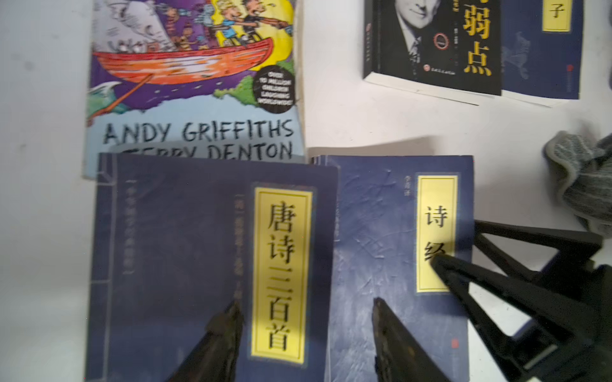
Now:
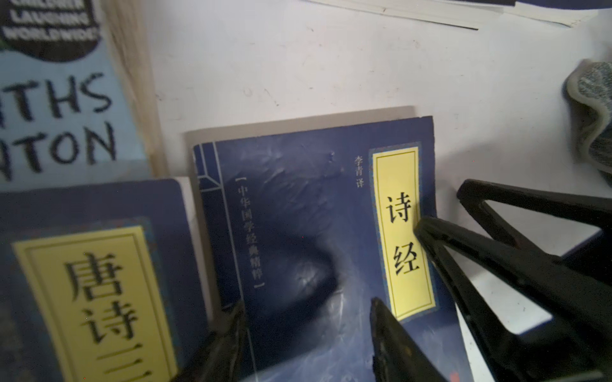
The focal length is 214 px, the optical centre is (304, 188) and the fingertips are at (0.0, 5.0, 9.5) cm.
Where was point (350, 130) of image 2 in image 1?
[403, 158]
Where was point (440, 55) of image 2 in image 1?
[452, 119]
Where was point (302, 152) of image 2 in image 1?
[371, 168]
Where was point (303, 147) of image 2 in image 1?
[373, 165]
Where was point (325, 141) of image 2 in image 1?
[386, 163]
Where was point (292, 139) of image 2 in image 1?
[368, 160]
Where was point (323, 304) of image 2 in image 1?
[372, 263]
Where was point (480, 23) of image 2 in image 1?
[480, 102]
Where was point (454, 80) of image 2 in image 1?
[460, 135]
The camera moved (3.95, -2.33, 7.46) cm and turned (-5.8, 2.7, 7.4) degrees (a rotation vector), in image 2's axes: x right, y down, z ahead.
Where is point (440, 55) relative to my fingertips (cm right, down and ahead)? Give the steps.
Same point in image 1: (452, 119)
Lens distortion: small
Corrected for the turn = (452, 119) rotated by (5.8, -2.7, -7.4) degrees = (432, 78)
Shift in y = 78 − 55 = 23 px
Pixels from centre = 78 − 188 = -110 px
Depth = (focal length × move down − pixels from centre × move ahead) ÷ shift = (214 × (-2.33) − (-110) × 7.46) ÷ 23 = (-498.62 − (-820.6)) ÷ 23 = 321.98 ÷ 23 = 14.0 cm
Right of the camera ≈ 8.9 cm
Down from the camera ≈ -8.2 cm
From the fingertips = (right, down, depth) − fingertips = (8.9, -8.2, 14.0) − (0.0, 5.0, 9.5) = (8.9, -13.2, 4.5) cm
Is that point where the fingertips would close? no
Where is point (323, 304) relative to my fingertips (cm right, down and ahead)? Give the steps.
Same point in image 1: (372, 263)
Lens distortion: small
Corrected for the turn = (372, 263) rotated by (5.8, -2.7, -7.4) degrees = (367, 230)
Shift in y = 230 − 304 = -74 px
Pixels from centre = 230 − 188 = 42 px
Depth = (focal length × move down − pixels from centre × move ahead) ÷ shift = (214 × (-2.33) − 42 × 7.46) ÷ (-74) = (-498.62 − 313.32) ÷ (-74) = -811.94 ÷ (-74) = 11.0 cm
Right of the camera ≈ 1.0 cm
Down from the camera ≈ 5.6 cm
From the fingertips = (right, down, depth) − fingertips = (1.0, 5.6, 11.0) − (0.0, 5.0, 9.5) = (1.0, 0.6, 1.5) cm
Is that point where the fingertips would close? maybe
